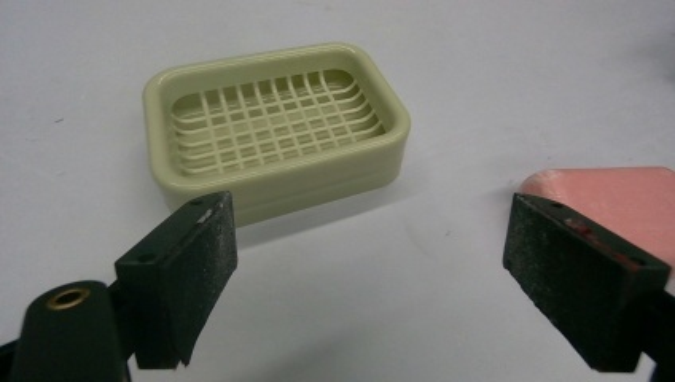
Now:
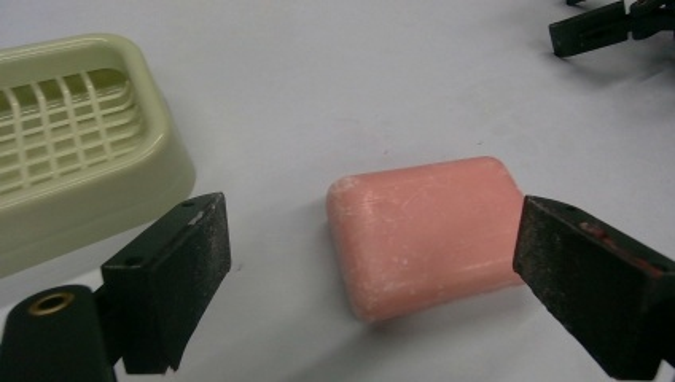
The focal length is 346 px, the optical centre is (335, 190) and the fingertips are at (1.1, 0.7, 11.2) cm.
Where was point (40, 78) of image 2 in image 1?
[294, 73]
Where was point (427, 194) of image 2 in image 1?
[618, 190]
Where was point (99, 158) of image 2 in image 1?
[344, 136]
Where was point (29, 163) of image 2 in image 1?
[297, 134]
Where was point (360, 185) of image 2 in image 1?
[562, 177]
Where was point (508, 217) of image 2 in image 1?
out of view
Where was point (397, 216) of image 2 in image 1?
[596, 203]
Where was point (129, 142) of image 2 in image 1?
[360, 126]
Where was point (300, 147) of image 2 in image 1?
[478, 146]
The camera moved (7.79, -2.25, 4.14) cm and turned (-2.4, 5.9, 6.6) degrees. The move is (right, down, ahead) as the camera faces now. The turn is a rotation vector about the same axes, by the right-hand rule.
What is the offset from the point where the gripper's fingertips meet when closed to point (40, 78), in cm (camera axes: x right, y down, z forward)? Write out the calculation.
In image 1: (294, 73)
Lens distortion: small
With the camera's turn undone = (294, 73) rotated by (2.4, -5.9, -6.6) degrees = (242, 62)
Disparity in x = 242 − 40 = 202 px
Pixels from centre = 242 − 335 = -93 px
Depth = (focal length × move right − pixels from centre × move ahead) ÷ disparity = (346 × 7.79 − (-93) × 4.14) ÷ 202 = (2695.34 − (-385.02)) ÷ 202 = 3080.36 ÷ 202 = 15.2 cm
Right of the camera ≈ -13.1 cm
Down from the camera ≈ -5.0 cm
Offset = (right, down, depth) − fingertips = (-13.1, -5.0, 15.2) − (1.1, 0.7, 11.2) = (-14.2, -5.7, 4.0) cm
Is that point where the fingertips would close? no
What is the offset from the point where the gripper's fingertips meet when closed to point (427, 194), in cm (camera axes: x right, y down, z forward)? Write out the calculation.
In image 1: (618, 190)
Lens distortion: small
With the camera's turn undone = (618, 190) rotated by (2.4, -5.9, -6.6) degrees = (561, 148)
Disparity in x = 561 − 427 = 134 px
Pixels from centre = 561 − 335 = 226 px
Depth = (focal length × move right − pixels from centre × move ahead) ÷ disparity = (346 × 7.79 − 226 × 4.14) ÷ 134 = (2695.34 − 935.64) ÷ 134 = 1759.7 ÷ 134 = 13.1 cm
Right of the camera = (x − centre x) × depth ÷ focal length = (427 − 335) × 13.1 ÷ 346 = 3.5 cm
Down from the camera = (y − centre y) × depth ÷ focal length = (194 − 190) × 13.1 ÷ 346 = 0.2 cm
Offset = (right, down, depth) − fingertips = (3.5, 0.2, 13.1) − (1.1, 0.7, 11.2) = (2.4, -0.5, 1.9) cm
Is that point where the fingertips would close? no
